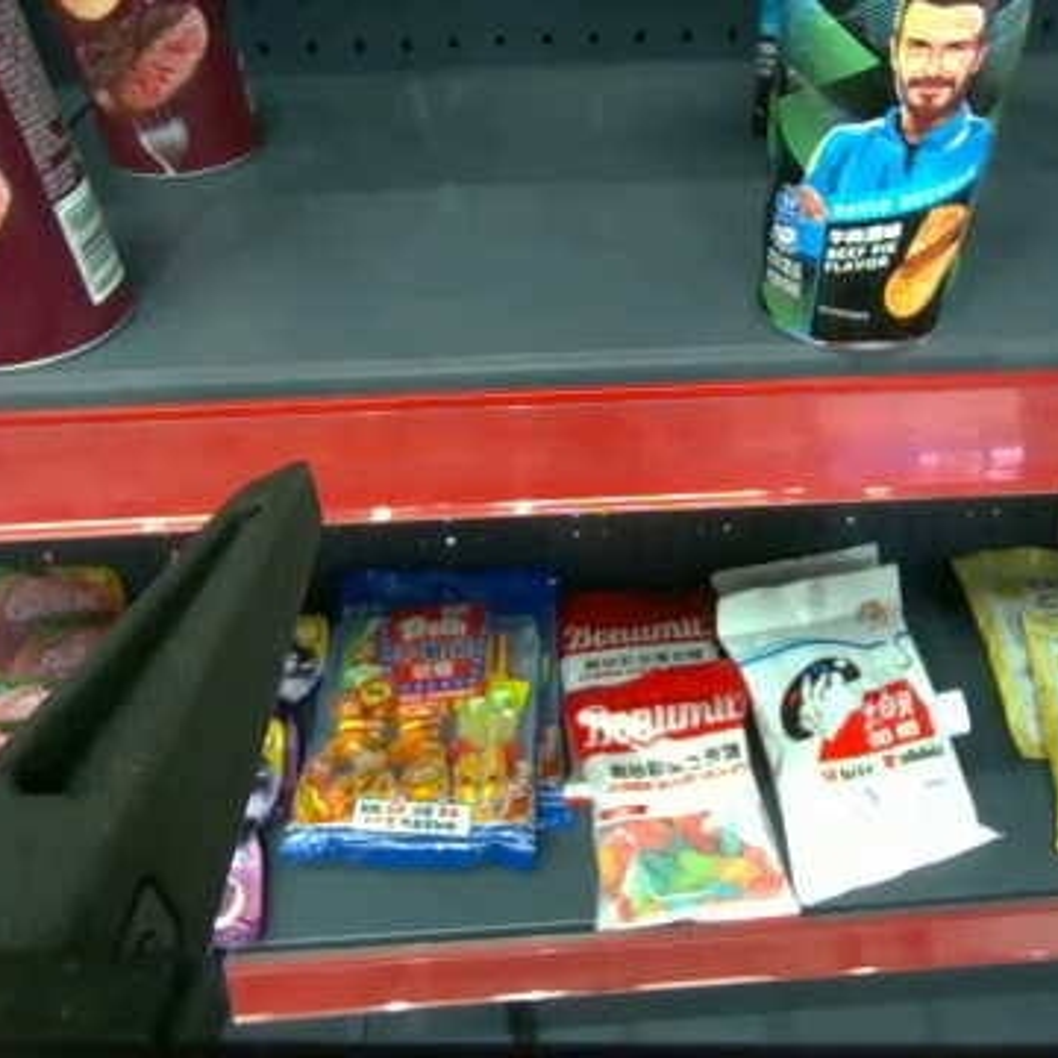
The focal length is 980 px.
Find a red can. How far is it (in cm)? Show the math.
Position in the image: (160, 54)
Opposite edges: (91, 98), (238, 57)
Apparent size = √((238 - 91)² + (98 - 57)²) = 153 px
Real size ≈ 6.1 cm
Depth = focal length × real size / apparent size = 980 × 6.1 / 153 = 39.1 cm
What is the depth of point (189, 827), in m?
0.09
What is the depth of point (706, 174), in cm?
41.3
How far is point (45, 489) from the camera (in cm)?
30.0
